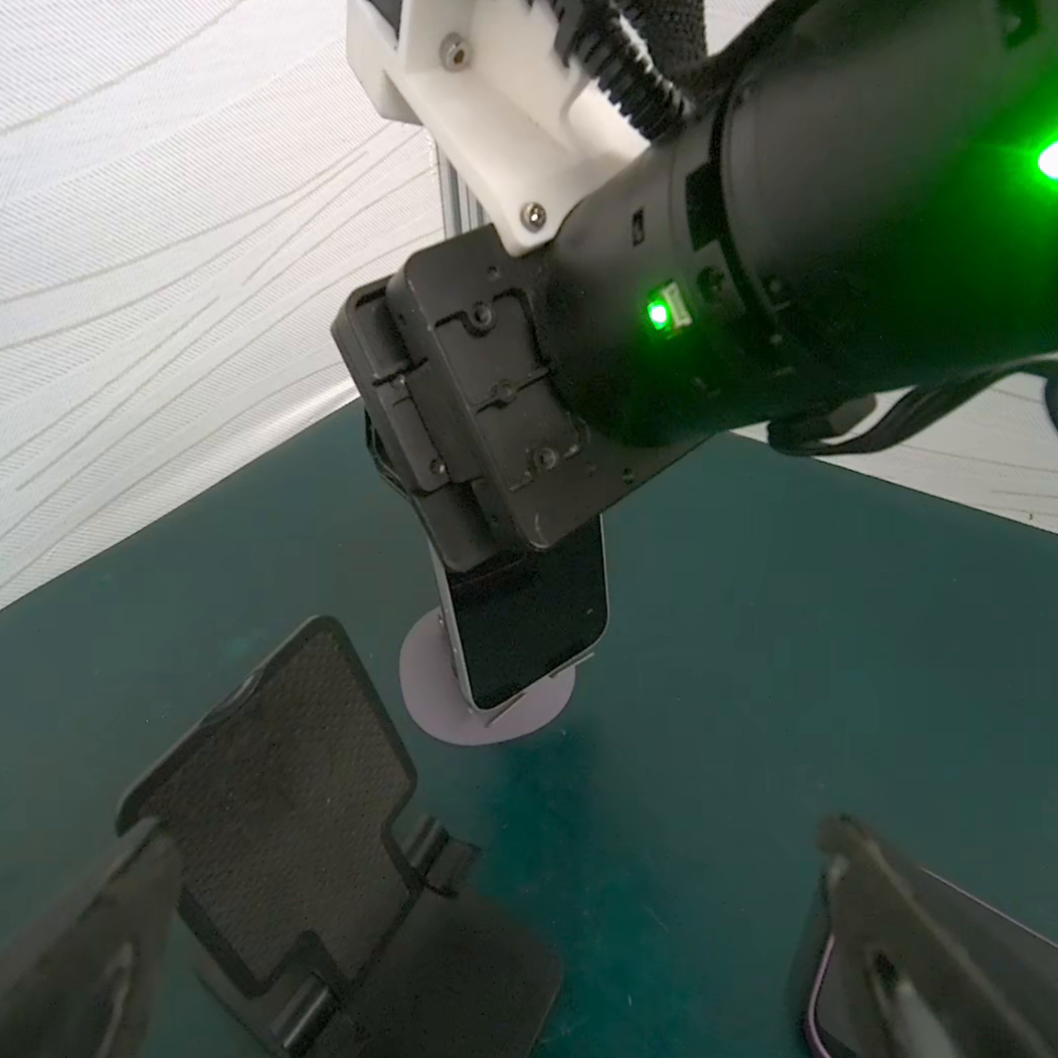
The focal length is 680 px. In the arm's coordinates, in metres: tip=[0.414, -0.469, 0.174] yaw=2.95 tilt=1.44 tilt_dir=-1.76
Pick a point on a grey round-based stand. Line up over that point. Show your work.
Grey round-based stand: pixel (445, 715)
Where the gripper would land: below the picture
Offset right in the picture: about -0.030 m
Offset up in the picture: about 0.146 m
Picture right, in the arm's axes = (cos(yaw), sin(yaw)) = (cos(2.95), sin(2.95)) = (-0.982, 0.190)
Picture up, in the arm's axes = (-sin(yaw), cos(yaw)) = (-0.190, -0.982)
Move = offset right * picture right + offset up * picture up = -0.030 * (-0.982, 0.190) + 0.146 * (-0.190, -0.982) = (0.002, -0.149) m
Target = tip + move = (0.414, -0.469) + (0.002, -0.149) = (0.416, -0.618) m
Length of the move = sqrt(0.002^2 + (-0.149)^2) = 0.149 m
Lined up already (within 0.02 m)? 0.149 >= 0.02, so no
